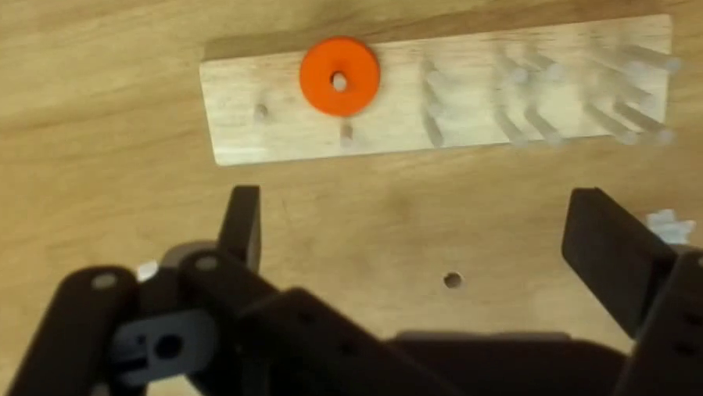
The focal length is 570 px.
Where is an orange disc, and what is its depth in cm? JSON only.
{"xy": [353, 102], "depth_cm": 26.4}
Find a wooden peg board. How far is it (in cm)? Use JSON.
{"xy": [237, 141], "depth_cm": 28.9}
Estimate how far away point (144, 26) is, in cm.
28.4
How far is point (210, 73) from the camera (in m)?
0.279
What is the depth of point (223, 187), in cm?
30.8
